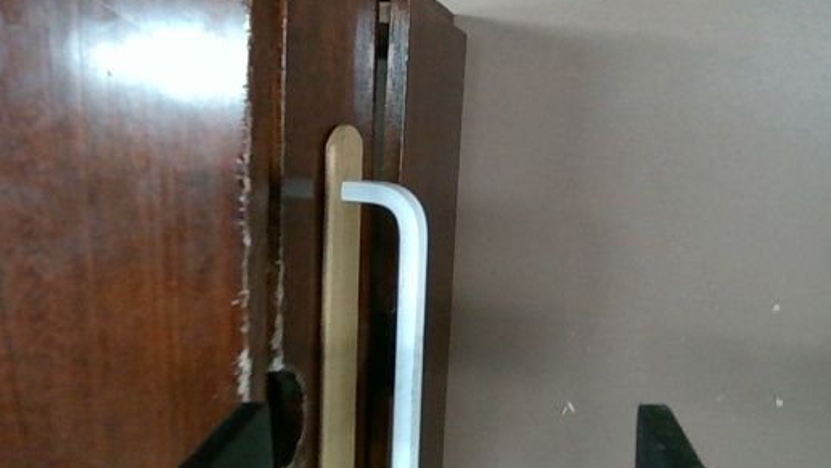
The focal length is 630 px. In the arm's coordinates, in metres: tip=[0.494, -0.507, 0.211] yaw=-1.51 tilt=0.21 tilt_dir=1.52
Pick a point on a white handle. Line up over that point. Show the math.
White handle: pixel (396, 198)
Spot straight below the gripper: (550, 279)
Gap right in the image ≈ -0.036 m
Gap up in the image ≈ 0.059 m
Image right, in the arm's axes = (cos(yaw), sin(yaw)) = (cos(-1.51), sin(-1.51)) = (0.061, -0.998)
Image up, in the arm's axes = (-sin(yaw), cos(yaw)) = (0.998, 0.061)
Move = gap right · image right + gap up · image up = -0.036 · (0.061, -0.998) + 0.059 · (0.998, 0.061) = (0.057, 0.040) m
New position = tip + move = (0.494, -0.507) + (0.057, 0.040) = (0.551, -0.467) m
Distance to move = √(0.057² + 0.040²) = 0.070 m
Lined up before the move (within 0.02 m)? 0.070 ≥ 0.02, so no
